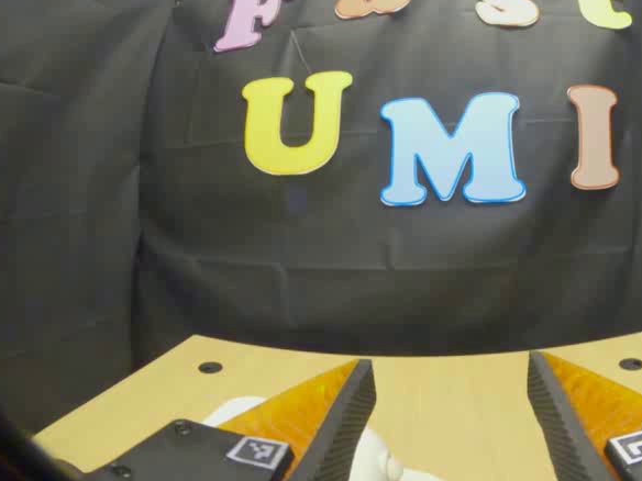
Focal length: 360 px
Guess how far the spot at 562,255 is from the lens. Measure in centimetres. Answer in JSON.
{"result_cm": 58.1}

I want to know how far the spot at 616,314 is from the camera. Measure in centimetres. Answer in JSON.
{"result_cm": 55.0}

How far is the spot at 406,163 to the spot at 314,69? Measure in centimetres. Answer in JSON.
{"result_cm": 32.3}

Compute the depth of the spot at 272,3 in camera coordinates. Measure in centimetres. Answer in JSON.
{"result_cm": 72.9}

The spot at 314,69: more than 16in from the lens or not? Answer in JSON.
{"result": true}

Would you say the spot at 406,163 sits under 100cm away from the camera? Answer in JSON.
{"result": true}

